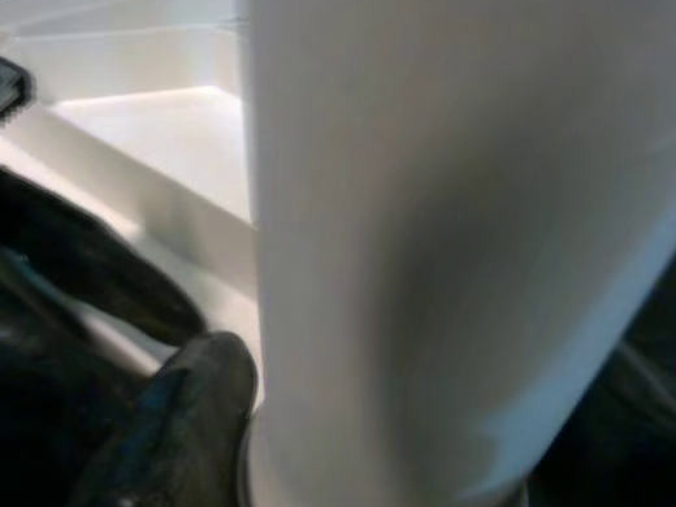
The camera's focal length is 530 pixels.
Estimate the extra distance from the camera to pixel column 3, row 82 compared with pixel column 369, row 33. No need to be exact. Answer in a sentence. Relative to pixel column 369, row 33, pixel column 3, row 82 is further back by 11 centimetres.
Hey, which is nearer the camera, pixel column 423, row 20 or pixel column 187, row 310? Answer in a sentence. Checking pixel column 423, row 20 against pixel column 187, row 310, the one with less depth is pixel column 423, row 20.
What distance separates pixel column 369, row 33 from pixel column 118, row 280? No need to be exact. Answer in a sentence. The straight-line distance between pixel column 369, row 33 and pixel column 118, row 280 is 13 centimetres.
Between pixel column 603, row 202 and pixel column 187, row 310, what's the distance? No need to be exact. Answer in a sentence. Between pixel column 603, row 202 and pixel column 187, row 310, the distance is 14 centimetres.
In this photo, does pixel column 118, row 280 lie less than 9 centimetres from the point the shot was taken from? No
